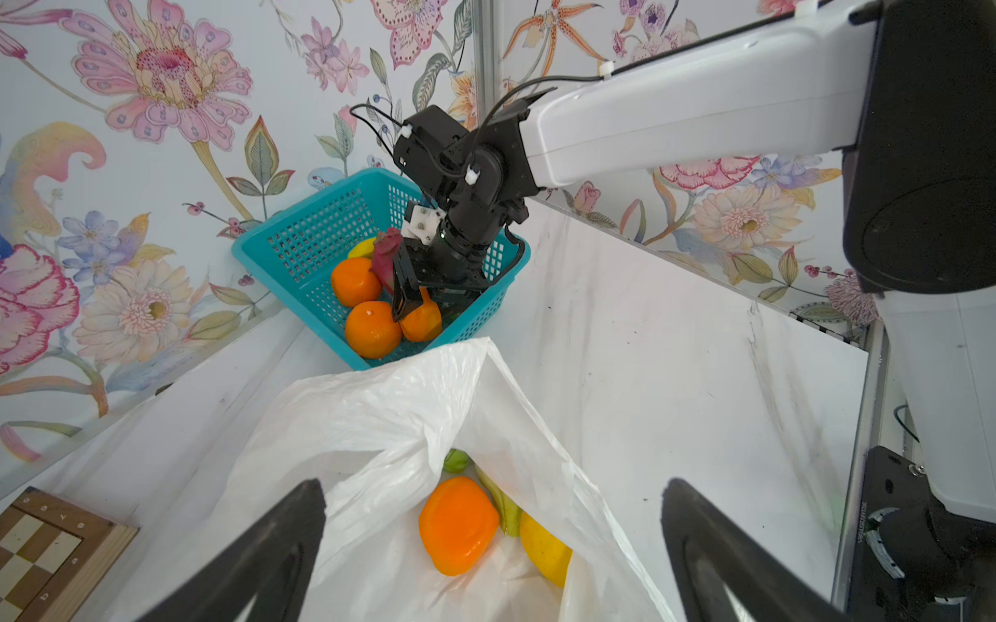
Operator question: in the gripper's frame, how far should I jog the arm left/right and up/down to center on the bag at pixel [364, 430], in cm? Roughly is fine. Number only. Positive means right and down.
-6, +4

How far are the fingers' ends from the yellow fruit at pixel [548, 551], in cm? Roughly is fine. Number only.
25

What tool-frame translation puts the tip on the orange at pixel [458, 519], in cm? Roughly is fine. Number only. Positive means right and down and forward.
-3, +22, +14

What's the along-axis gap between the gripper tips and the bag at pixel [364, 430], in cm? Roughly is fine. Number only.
6

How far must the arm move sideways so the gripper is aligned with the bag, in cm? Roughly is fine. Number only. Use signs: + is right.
-6

